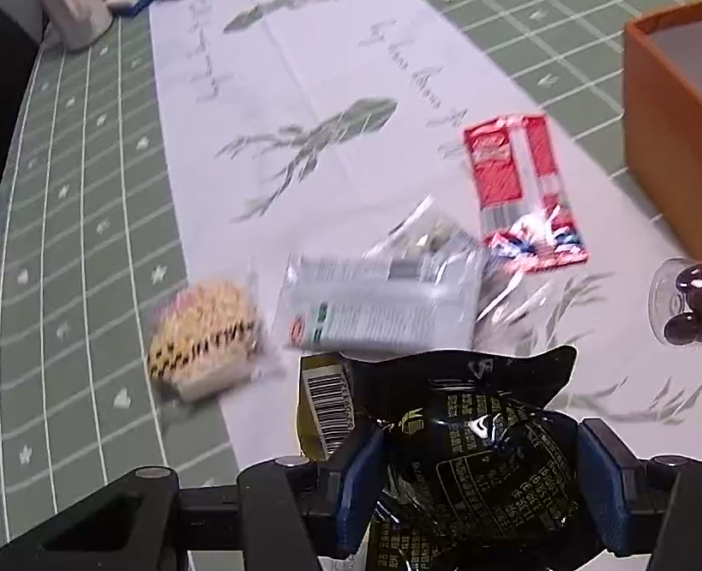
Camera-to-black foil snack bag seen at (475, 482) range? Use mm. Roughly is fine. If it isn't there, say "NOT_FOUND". 134 mm.
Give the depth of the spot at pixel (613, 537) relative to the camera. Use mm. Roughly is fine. 99 mm.
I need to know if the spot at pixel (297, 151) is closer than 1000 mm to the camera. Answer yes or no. Yes.
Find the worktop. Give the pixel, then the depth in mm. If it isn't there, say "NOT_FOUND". (82, 189), 584 mm
